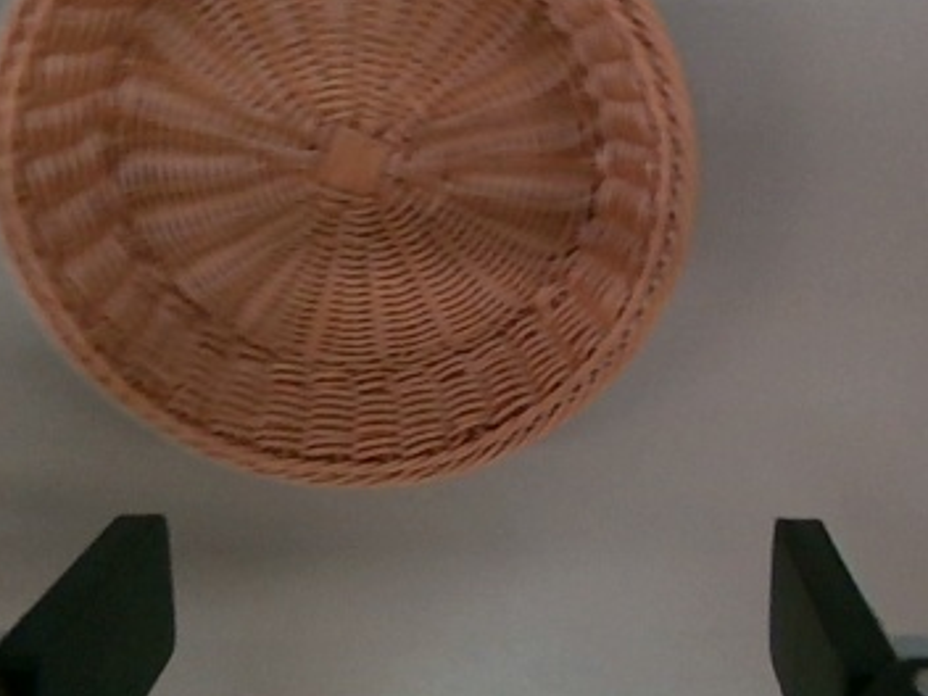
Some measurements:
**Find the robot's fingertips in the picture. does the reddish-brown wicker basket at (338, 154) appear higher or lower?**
higher

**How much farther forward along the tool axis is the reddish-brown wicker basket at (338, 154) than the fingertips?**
~31 cm

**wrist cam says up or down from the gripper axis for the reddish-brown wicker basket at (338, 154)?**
up

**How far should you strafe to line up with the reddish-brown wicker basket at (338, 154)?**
left: 8 cm

